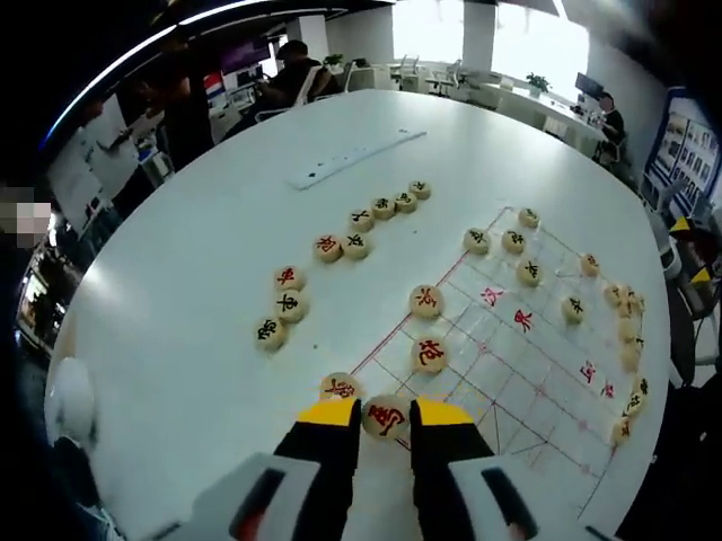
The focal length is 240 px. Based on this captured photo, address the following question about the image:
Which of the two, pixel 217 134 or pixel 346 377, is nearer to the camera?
pixel 346 377

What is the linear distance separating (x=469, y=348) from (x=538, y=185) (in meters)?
0.314

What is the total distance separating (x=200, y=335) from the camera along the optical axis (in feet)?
0.596

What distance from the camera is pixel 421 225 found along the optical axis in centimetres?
23.9

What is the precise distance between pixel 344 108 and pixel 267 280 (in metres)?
0.631

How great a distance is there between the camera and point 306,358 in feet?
0.554

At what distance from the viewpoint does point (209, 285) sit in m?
0.213

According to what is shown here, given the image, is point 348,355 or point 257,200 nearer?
point 348,355

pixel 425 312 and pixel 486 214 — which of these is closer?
pixel 425 312

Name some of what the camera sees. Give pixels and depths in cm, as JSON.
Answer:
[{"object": "board", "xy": [530, 372], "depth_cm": 15.1}, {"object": "red-marked disc", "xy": [340, 388], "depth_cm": 14.6}, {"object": "ruler", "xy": [355, 158], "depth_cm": 33.6}]

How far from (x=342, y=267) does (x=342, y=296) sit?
0.103 feet

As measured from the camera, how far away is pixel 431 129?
413 millimetres

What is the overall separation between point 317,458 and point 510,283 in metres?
0.204

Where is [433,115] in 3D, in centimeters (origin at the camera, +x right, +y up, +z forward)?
(14.3, 45.4, 47.8)

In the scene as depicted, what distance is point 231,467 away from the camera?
0.119 meters

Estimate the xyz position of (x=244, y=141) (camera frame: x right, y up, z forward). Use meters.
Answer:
(-0.371, 0.415, 0.483)

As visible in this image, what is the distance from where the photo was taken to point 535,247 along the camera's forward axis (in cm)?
22.0

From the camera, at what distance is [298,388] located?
0.514 feet
